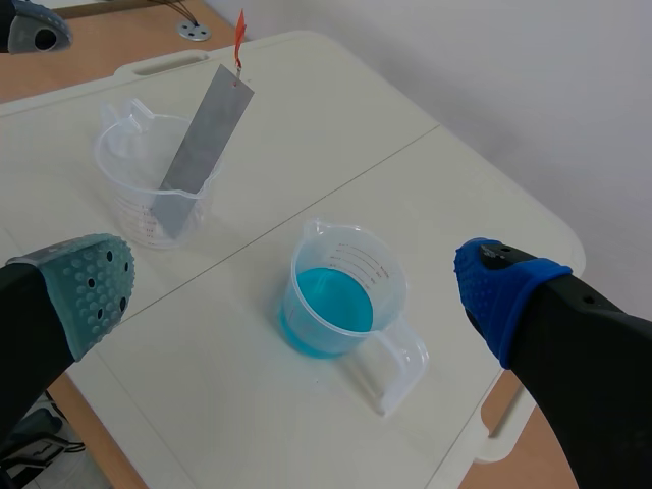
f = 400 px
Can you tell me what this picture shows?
Two clear plastic measuring cups stand on a pale folding table between robot grippers, one holding blue liquid and the other a grey strip.
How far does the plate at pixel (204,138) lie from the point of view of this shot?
Approximately 322 mm.
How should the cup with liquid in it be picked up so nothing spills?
Grip it firmly by its handle and keep it upright while lifting it slowly.
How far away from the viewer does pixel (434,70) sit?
About 690 mm.
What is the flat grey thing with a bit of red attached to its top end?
It is a thin rectangular strip or plate, probably metal, with a red tie at one end.
